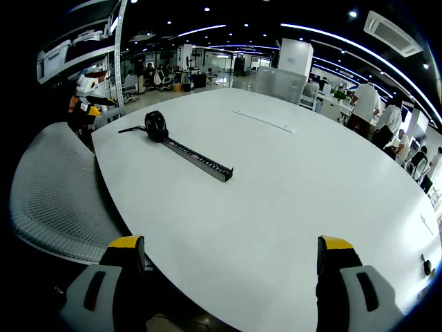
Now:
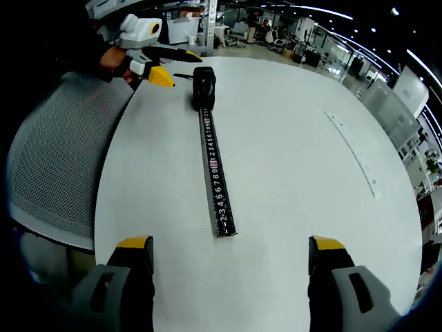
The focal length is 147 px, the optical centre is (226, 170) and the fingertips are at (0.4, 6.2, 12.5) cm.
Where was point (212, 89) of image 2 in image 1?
[164, 124]
